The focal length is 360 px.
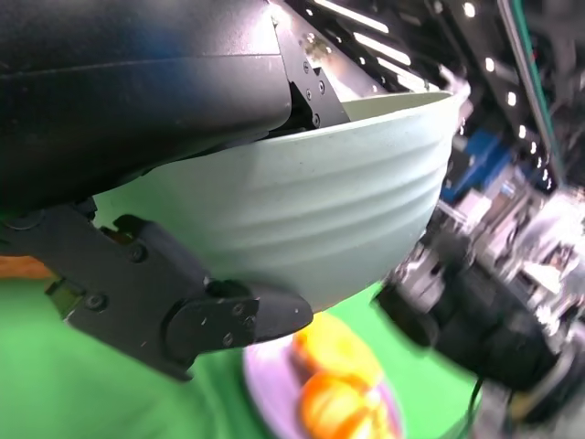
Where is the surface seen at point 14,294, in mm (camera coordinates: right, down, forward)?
(-237, 61, 295)

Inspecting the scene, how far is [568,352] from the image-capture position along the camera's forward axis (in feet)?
0.82

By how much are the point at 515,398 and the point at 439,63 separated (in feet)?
19.95

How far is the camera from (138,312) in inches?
3.95

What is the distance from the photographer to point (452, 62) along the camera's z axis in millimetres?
5372

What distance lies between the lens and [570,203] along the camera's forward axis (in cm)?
130.7

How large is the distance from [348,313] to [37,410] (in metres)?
0.43

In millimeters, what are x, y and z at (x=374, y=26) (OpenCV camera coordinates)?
(1136, -2920, 5345)

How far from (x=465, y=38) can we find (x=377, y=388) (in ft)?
18.35

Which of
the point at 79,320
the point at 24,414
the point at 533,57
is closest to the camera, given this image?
the point at 79,320

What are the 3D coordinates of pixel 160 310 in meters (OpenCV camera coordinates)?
(-0.041, 0.026, 0.105)

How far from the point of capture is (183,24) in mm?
84

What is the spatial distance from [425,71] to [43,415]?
20.452ft

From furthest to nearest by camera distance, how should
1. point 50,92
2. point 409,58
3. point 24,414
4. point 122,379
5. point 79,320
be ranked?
point 409,58
point 122,379
point 24,414
point 79,320
point 50,92

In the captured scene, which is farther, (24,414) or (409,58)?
(409,58)

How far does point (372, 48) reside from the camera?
5.61 m

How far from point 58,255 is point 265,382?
0.32m

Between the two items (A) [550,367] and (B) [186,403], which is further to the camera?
(B) [186,403]

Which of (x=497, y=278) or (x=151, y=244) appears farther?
(x=497, y=278)

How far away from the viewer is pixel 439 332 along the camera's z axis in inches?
10.31

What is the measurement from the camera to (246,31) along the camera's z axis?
9.8 cm

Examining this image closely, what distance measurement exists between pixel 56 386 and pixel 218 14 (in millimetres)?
284

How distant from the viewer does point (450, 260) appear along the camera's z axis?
0.26 meters
